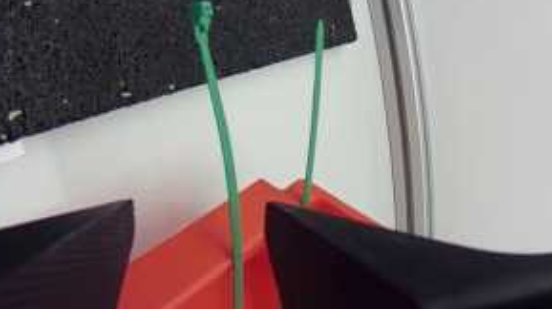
(1) Which has more distance from the camera: the surface at (270,56) or the surface at (54,35)?
(A) the surface at (54,35) (B) the surface at (270,56)
Solution: (B)
(2) Report the depth value at the surface at (182,275).
(A) 0.160 m (B) 0.103 m
Solution: (A)
(3) Which object has the greater depth, the surface at (254,168) or the surface at (67,107)?
(A) the surface at (67,107) (B) the surface at (254,168)
Solution: (B)
